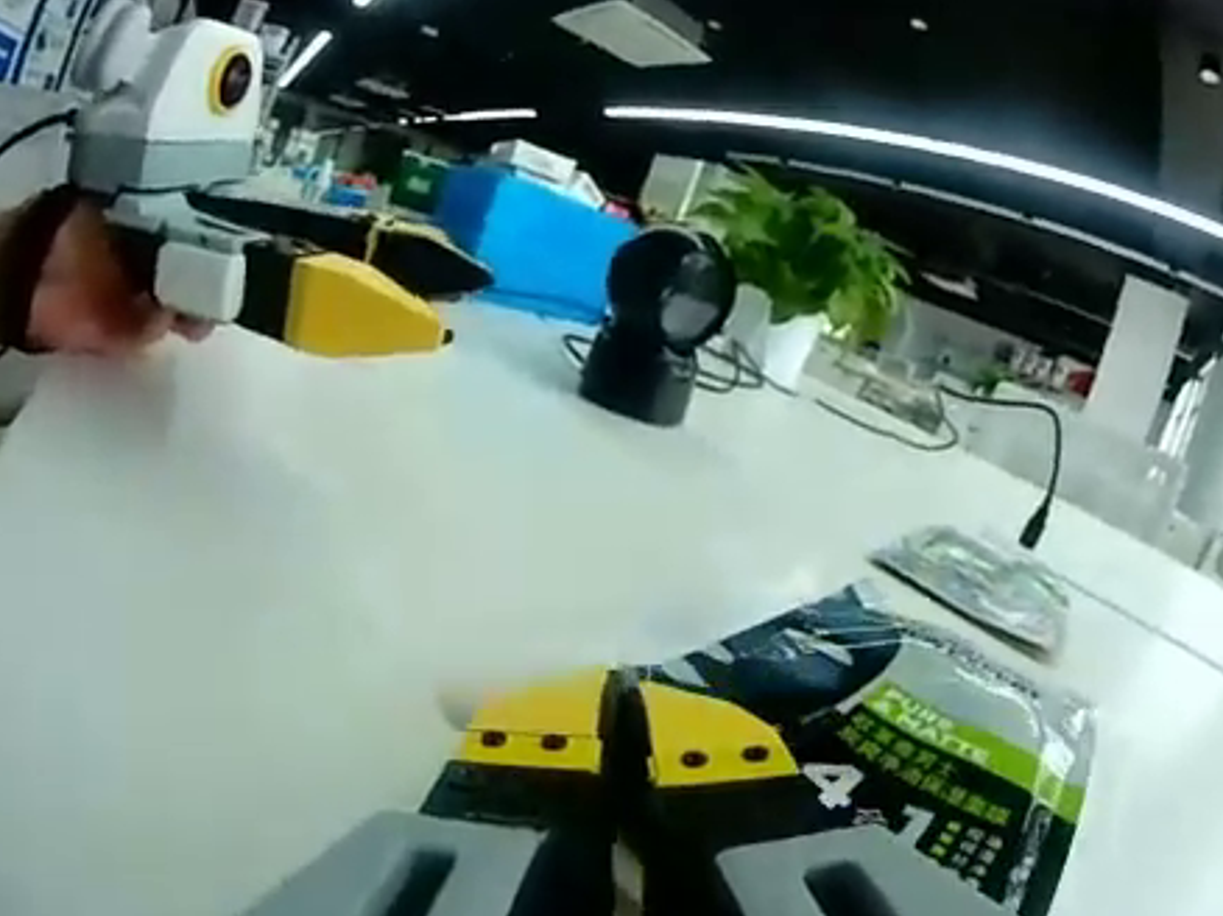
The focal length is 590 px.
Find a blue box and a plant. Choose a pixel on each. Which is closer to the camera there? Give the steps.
Blue box: at (545, 247), depth ≈ 68.3 cm
Plant: at (799, 247), depth ≈ 82.5 cm
Depths: 68.3 < 82.5
Closer: blue box
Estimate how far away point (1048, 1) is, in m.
1.819
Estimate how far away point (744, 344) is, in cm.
94.1
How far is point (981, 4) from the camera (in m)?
2.116
